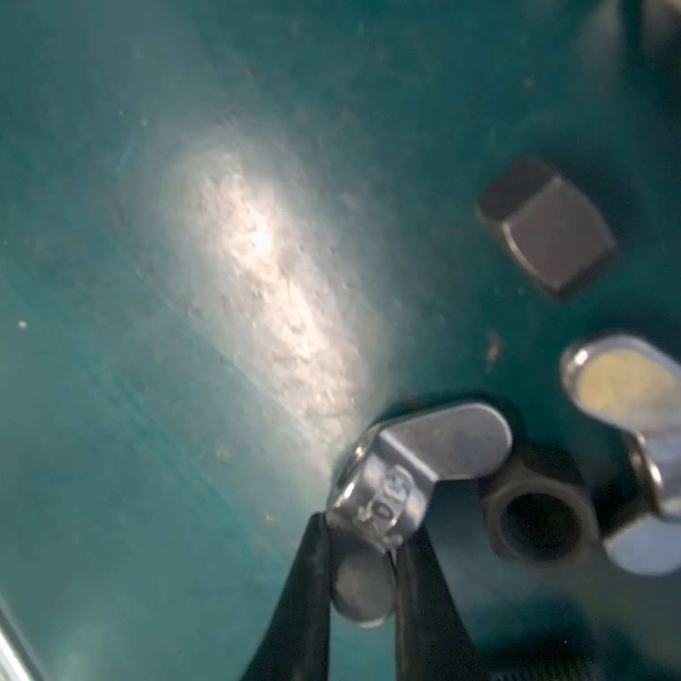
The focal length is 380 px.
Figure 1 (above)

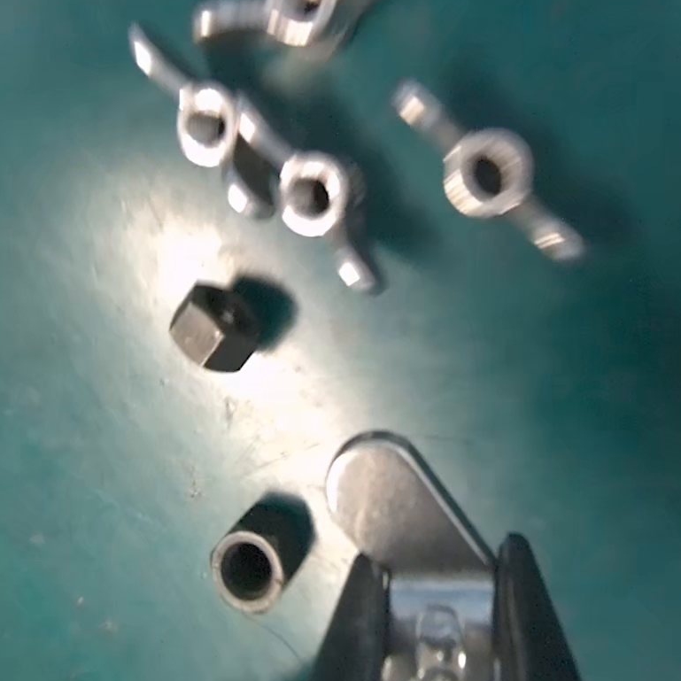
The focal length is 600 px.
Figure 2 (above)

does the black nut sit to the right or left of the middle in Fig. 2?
left

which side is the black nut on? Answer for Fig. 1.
right

